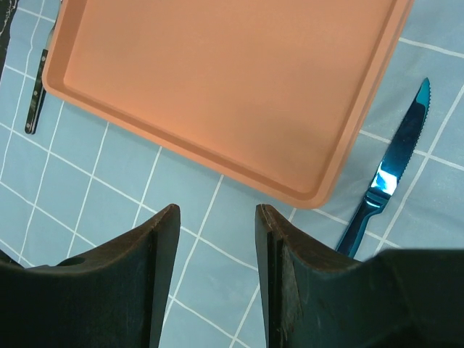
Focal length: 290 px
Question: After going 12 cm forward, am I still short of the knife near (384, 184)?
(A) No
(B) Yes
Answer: A

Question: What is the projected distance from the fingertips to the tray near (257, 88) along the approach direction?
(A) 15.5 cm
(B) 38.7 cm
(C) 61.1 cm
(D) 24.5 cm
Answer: A

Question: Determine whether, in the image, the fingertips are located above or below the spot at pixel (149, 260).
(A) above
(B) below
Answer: A

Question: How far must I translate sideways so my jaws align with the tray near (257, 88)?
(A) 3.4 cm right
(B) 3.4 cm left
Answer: A

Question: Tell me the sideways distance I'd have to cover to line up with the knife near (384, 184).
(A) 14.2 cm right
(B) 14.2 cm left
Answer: A

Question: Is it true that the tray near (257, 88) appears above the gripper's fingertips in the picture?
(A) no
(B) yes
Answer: B

